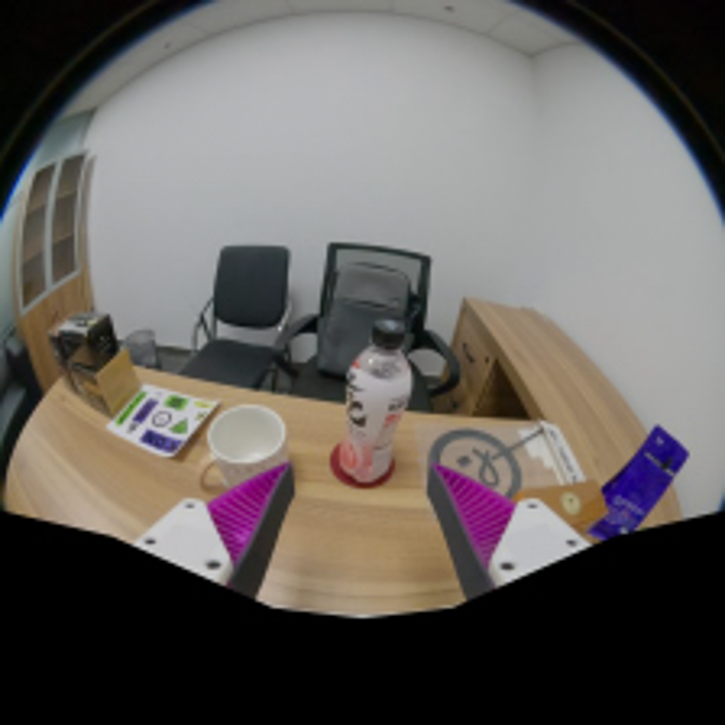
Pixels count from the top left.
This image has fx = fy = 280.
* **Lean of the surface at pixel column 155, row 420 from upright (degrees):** 89
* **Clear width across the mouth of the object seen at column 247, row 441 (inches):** 3.3
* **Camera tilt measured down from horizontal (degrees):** 32
